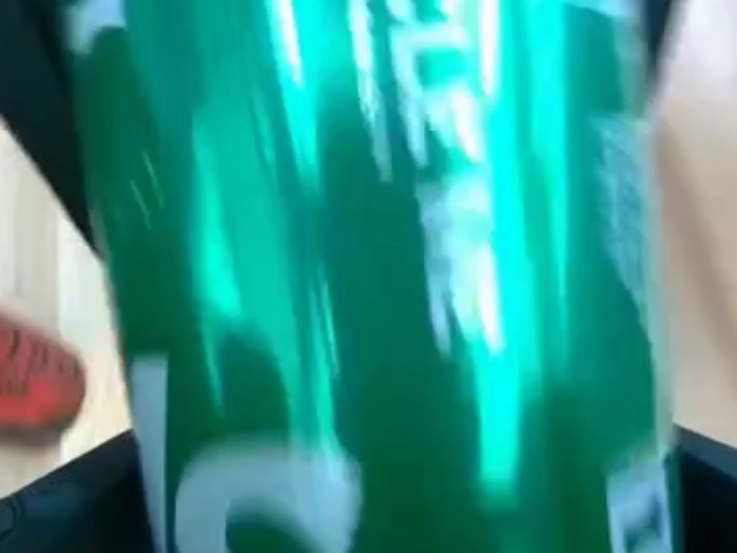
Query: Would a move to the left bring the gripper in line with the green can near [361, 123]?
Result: yes
